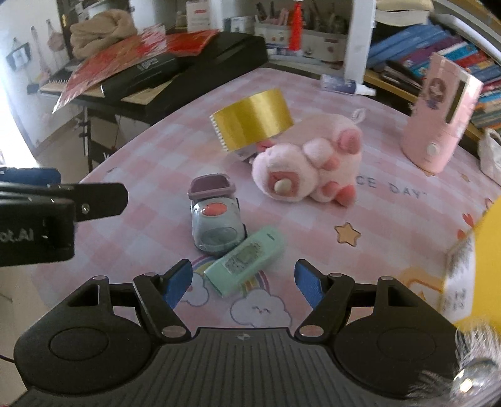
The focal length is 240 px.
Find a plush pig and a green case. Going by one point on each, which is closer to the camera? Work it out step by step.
Plush pig: at (307, 169), depth ≈ 18.6 cm
Green case: at (246, 261), depth ≈ 16.4 cm
Depths: 16.4 < 18.6
Closer: green case
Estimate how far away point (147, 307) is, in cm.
6.6
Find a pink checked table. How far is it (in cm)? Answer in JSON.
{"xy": [391, 150], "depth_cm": 28.3}
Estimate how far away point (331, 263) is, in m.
0.182
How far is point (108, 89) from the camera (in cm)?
34.3
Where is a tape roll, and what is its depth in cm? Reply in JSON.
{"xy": [254, 121], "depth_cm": 20.3}
